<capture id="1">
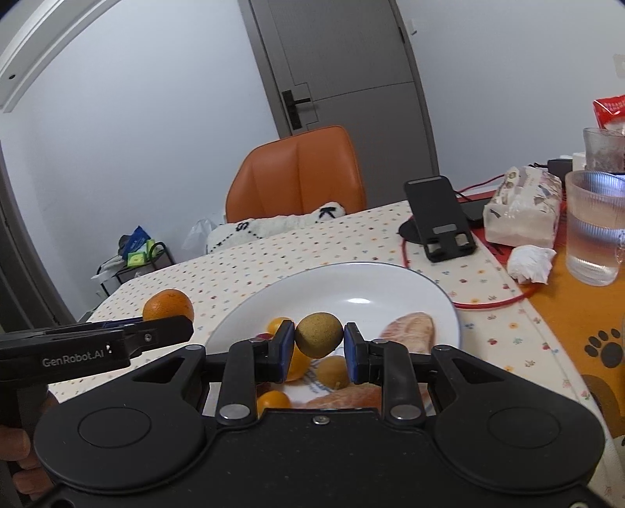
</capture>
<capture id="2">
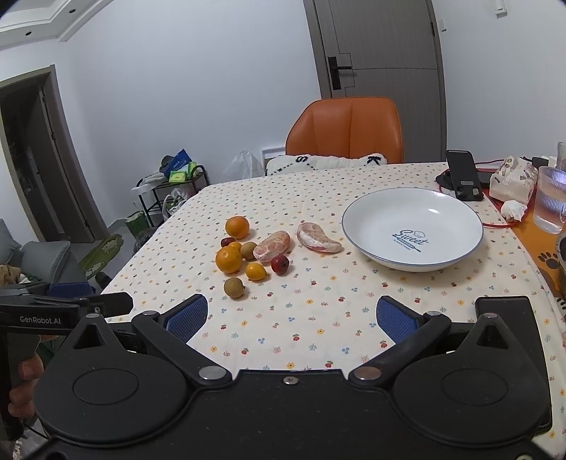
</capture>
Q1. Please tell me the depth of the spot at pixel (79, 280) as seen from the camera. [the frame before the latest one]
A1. 2.02 metres.

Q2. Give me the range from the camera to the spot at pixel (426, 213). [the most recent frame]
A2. 0.39 metres.

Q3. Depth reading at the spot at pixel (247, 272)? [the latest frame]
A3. 0.35 metres.

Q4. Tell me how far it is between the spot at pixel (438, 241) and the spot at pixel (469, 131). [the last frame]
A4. 1.37 metres.

